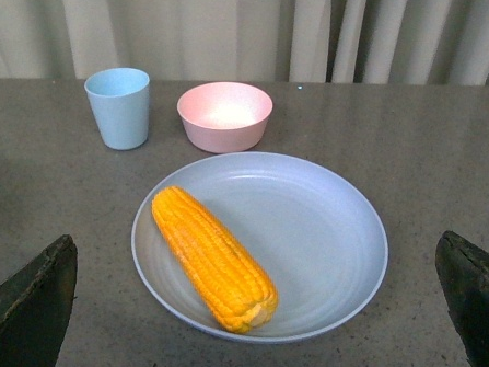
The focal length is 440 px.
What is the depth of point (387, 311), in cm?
35.1
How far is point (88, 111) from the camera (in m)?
0.626
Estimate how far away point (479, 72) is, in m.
0.683
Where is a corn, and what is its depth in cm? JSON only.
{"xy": [230, 279], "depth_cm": 32.1}
